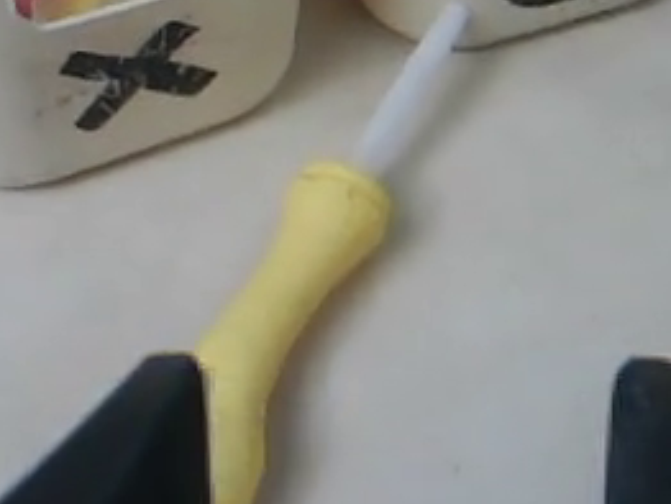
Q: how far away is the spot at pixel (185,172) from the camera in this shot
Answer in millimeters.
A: 494 mm
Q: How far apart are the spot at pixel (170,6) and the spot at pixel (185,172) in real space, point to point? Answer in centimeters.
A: 8.8 cm
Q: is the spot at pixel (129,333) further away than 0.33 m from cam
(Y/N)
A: Y
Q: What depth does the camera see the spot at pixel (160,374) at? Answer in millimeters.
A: 113 mm
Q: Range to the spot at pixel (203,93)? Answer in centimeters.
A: 47.6 cm
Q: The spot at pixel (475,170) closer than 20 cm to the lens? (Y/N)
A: N
